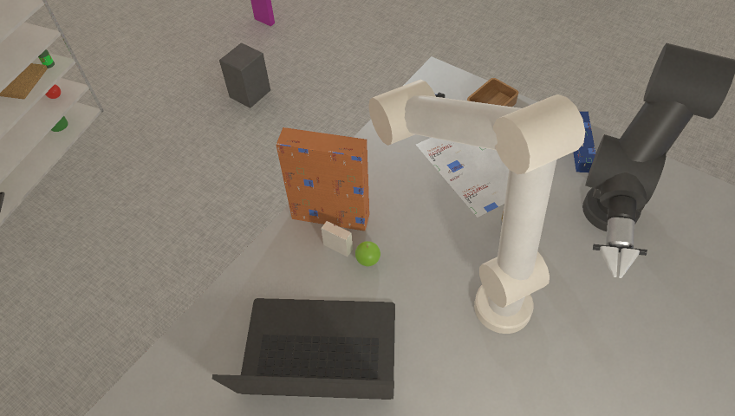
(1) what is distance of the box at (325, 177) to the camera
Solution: approximately 1.39 m
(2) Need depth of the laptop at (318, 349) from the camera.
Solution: approximately 1.34 m
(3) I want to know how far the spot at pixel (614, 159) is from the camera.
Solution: approximately 1.11 m
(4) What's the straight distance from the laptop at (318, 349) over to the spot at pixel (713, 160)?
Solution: approximately 2.07 m
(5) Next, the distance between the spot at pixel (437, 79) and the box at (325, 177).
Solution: approximately 0.66 m
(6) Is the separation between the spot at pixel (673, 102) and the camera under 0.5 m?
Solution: no
